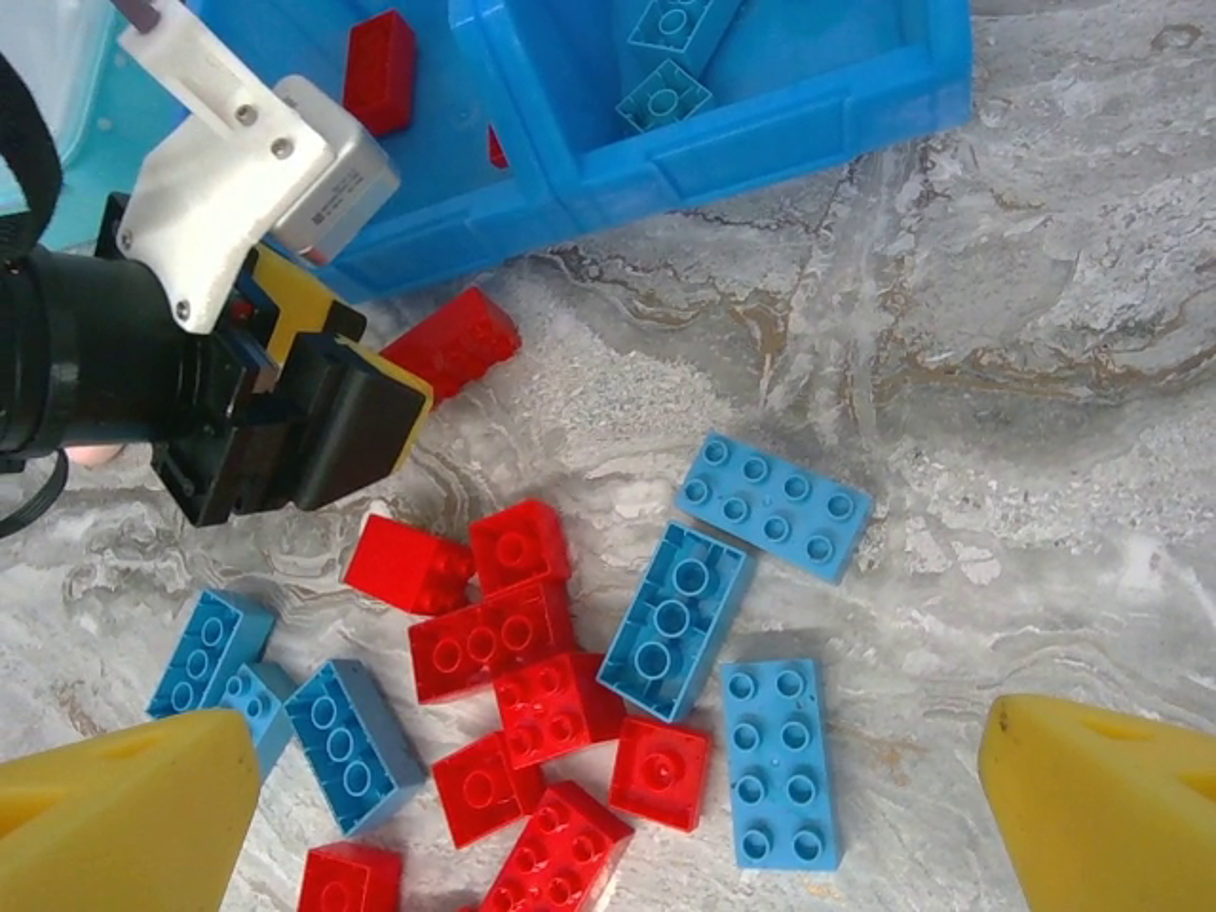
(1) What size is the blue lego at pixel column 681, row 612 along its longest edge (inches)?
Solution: About 2.5 inches.
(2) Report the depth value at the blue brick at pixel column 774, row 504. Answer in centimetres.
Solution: About 26.2 centimetres.
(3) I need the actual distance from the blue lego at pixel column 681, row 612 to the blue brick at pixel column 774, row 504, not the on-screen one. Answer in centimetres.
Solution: About 5.2 centimetres.
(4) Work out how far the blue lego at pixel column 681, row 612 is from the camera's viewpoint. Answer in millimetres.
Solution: About 272 millimetres.
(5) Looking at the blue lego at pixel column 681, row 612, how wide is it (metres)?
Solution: About 0.035 metres.
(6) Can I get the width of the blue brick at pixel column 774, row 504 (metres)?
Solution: About 0.032 metres.
